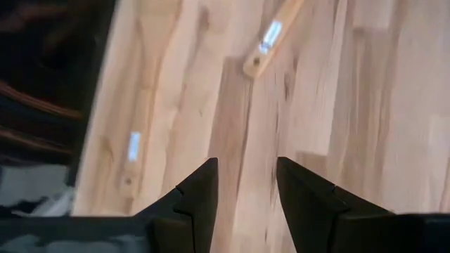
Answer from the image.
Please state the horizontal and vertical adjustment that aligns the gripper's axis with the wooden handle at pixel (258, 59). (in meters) The alignment correction needed for the wooden handle at pixel (258, 59) in the end effector's frame is 0.022 m to the right and 0.035 m up.
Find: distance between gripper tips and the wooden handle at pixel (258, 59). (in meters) The wooden handle at pixel (258, 59) is 0.184 m away.
